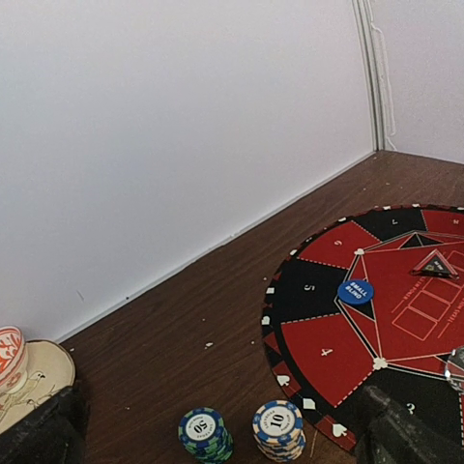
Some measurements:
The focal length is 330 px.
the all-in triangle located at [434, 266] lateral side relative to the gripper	Right.
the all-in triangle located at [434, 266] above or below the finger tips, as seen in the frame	Above.
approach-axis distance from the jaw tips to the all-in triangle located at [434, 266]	27.7 centimetres.
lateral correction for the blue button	Right 17.5 centimetres.
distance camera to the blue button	39.3 centimetres.
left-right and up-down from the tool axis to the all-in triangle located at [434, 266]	Right 30.0 centimetres and down 10.3 centimetres.
